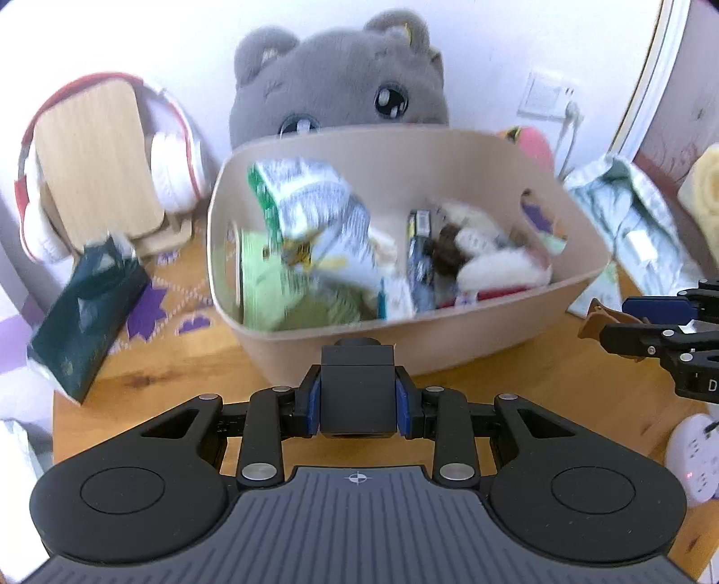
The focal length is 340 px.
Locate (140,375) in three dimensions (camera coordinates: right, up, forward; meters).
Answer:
(-0.196, -0.058, 0.254)

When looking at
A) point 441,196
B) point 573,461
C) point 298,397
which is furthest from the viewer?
point 441,196

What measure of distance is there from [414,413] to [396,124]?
0.964ft

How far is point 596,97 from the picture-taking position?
1.281 ft

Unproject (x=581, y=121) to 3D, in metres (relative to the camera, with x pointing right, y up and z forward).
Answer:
(0.385, 0.331, 0.433)

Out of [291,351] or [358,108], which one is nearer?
[291,351]

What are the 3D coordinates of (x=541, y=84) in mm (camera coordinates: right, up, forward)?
(267, 335, 368)

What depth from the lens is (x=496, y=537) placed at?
45mm

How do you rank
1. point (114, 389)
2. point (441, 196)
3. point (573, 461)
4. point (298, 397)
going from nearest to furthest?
1. point (573, 461)
2. point (298, 397)
3. point (114, 389)
4. point (441, 196)

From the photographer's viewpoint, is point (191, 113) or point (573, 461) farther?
point (191, 113)

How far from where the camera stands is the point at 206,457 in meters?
0.074

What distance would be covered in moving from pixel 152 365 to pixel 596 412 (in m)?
0.412

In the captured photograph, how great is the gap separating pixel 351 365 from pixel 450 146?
264 millimetres

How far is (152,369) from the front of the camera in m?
0.258

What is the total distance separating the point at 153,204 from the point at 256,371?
22.0 centimetres

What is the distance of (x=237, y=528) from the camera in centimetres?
4.7

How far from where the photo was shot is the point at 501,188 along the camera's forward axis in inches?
12.87

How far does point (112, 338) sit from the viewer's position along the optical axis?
262 millimetres

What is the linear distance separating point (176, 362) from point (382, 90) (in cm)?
31.3

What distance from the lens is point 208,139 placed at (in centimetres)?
31.0

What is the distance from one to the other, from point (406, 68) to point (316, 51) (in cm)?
8.9

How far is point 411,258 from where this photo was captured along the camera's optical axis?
12.54 inches
